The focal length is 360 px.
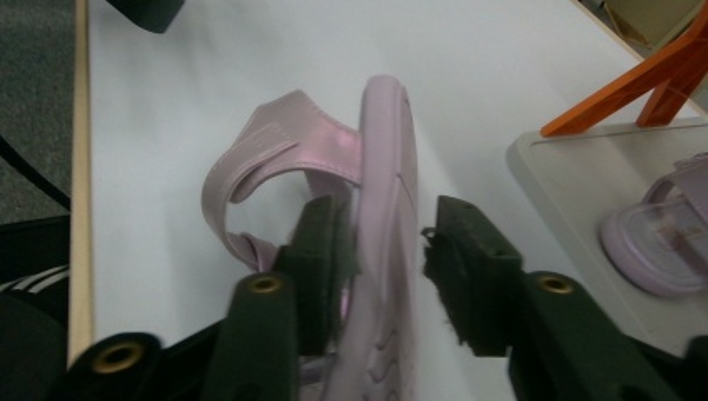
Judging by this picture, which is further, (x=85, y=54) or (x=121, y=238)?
(x=85, y=54)

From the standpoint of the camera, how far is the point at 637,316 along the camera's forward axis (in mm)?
181

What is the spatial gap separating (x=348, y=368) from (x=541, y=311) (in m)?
0.04

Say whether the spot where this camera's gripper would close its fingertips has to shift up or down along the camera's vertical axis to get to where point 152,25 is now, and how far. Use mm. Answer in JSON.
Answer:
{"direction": "up", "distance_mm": 85}

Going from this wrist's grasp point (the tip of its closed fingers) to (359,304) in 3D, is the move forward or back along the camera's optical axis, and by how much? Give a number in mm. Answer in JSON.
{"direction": "back", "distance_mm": 24}

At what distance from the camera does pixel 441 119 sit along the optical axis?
9.84 inches

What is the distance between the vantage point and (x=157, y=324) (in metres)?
0.14

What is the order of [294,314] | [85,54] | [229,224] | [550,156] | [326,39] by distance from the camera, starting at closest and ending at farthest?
[294,314] < [229,224] < [85,54] < [550,156] < [326,39]

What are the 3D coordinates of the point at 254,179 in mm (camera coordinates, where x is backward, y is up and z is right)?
(-102, 6, -28)

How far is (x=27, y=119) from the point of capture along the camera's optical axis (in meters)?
0.89

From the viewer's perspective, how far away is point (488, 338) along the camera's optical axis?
0.243ft

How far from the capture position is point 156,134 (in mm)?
187

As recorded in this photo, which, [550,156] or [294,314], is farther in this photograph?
[550,156]

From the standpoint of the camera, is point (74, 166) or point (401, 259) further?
point (74, 166)

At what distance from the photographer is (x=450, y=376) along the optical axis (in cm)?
15.4

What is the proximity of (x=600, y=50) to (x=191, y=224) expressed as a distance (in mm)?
432

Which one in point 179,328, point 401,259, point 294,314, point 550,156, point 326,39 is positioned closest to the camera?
point 294,314

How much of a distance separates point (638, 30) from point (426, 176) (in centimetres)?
181.6

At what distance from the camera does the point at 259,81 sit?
0.23 m

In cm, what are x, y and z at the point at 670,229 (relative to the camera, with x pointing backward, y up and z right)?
(-19.9, -1.6, 17.5)

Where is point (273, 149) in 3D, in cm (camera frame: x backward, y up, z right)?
(-10.3, 1.4, -2.3)

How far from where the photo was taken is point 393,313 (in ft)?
0.30

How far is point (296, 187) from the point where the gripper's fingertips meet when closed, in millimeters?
87

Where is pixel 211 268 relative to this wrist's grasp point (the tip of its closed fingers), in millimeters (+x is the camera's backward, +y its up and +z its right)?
(-44, -23, -70)

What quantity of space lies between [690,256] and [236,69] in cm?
27.8

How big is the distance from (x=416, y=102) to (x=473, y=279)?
199 millimetres
